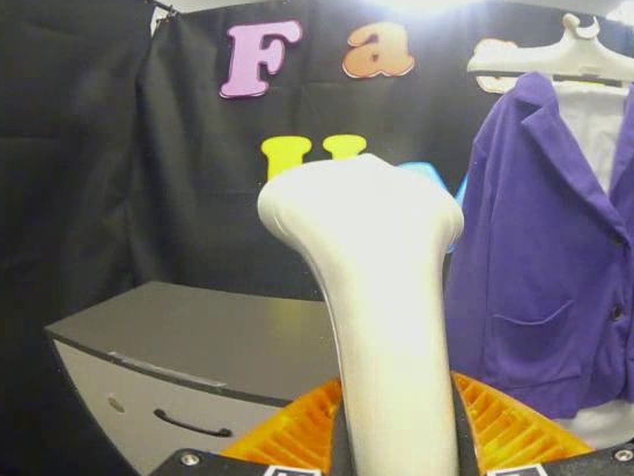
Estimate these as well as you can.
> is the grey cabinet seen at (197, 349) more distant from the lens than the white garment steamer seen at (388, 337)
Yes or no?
Yes
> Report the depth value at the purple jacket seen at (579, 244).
43.4 centimetres
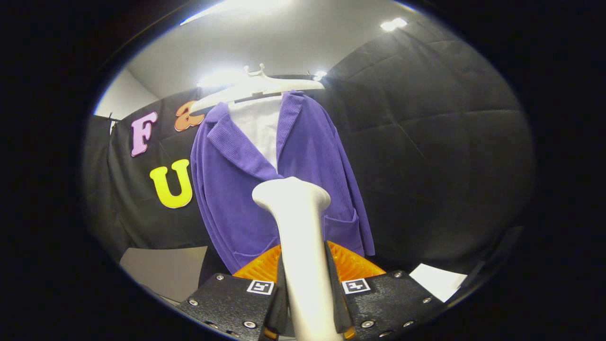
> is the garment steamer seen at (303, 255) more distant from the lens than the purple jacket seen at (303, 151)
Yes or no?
No
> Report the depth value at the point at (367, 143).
79.0 centimetres
